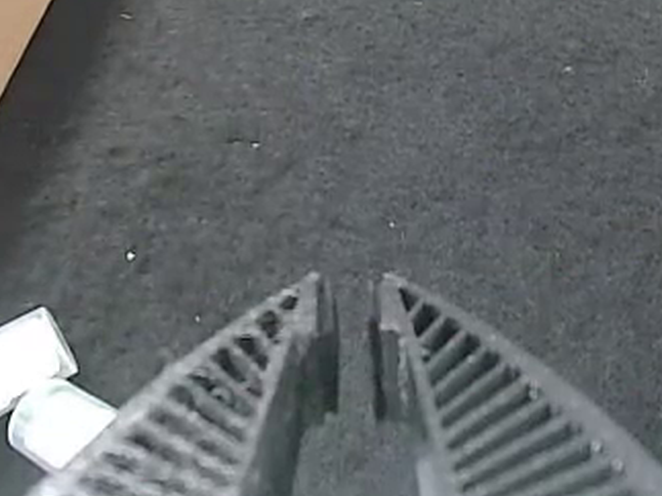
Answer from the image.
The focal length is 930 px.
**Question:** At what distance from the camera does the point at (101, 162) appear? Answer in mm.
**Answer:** 261mm

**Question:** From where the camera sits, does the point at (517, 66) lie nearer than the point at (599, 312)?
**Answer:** No

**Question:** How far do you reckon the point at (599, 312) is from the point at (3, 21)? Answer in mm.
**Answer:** 190mm

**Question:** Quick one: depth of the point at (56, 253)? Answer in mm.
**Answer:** 248mm

